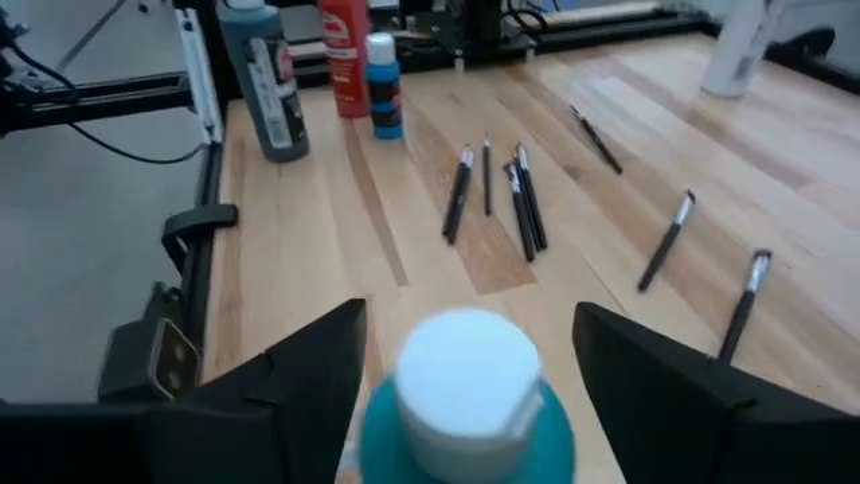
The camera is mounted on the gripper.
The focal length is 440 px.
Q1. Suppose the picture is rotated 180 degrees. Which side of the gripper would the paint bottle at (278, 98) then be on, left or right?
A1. right

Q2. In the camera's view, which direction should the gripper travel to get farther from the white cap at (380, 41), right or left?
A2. right

